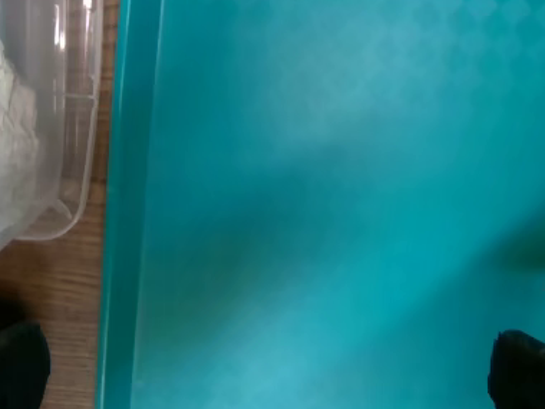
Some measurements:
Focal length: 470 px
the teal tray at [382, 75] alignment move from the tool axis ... right by 55 mm / up by 19 mm
